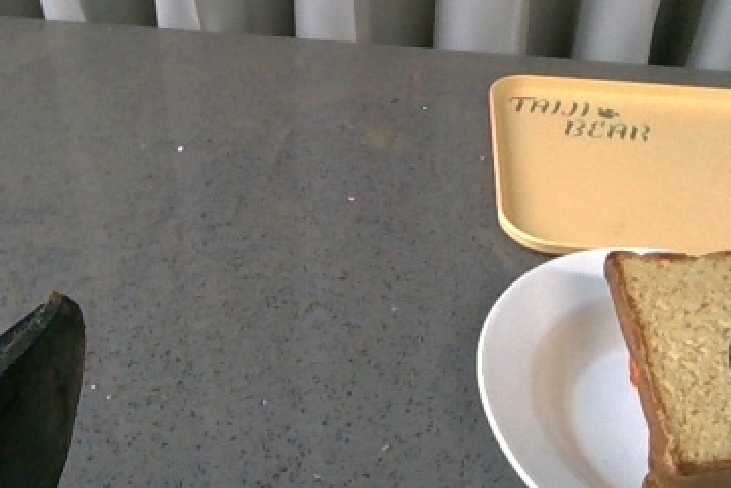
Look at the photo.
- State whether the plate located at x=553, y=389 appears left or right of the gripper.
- right
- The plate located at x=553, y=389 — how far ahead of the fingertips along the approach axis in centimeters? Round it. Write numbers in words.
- twenty centimetres
